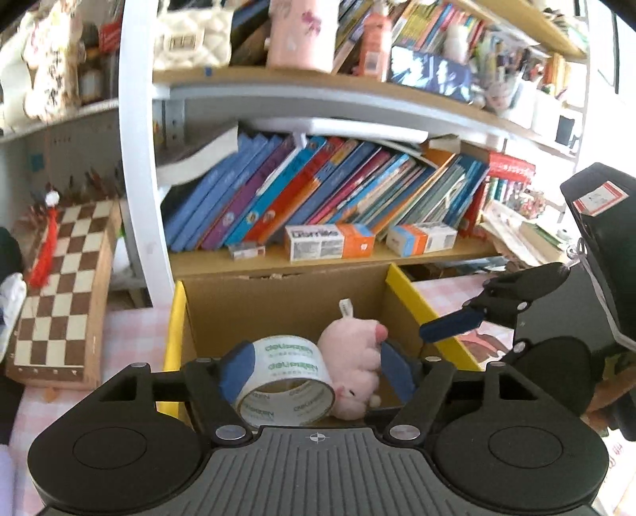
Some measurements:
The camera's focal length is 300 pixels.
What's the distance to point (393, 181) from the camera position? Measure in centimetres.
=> about 50.3 centimetres
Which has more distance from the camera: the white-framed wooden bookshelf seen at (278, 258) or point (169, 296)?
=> the white-framed wooden bookshelf seen at (278, 258)
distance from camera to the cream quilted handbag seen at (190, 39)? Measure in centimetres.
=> about 24.4 centimetres
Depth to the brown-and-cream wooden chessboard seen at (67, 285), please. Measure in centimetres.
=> about 27.1 centimetres
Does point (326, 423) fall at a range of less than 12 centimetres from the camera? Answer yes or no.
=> no
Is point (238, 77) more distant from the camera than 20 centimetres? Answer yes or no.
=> yes
